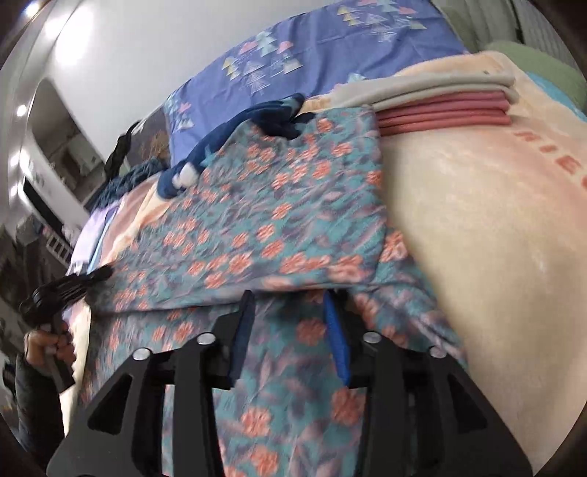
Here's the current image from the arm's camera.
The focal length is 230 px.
Say how much deeper pixel x=364, y=194 sits than pixel x=271, y=360. (Unit: inches)

~1.4 inches

Pixel x=364, y=373 — depth in inches?

~2.5 inches

How far back from the lens is pixel x=265, y=79 in inches?

~30.9 inches

What's the as-the-crow-flies distance from pixel x=290, y=297 to pixel x=265, y=79 in inches?

~38.3 inches

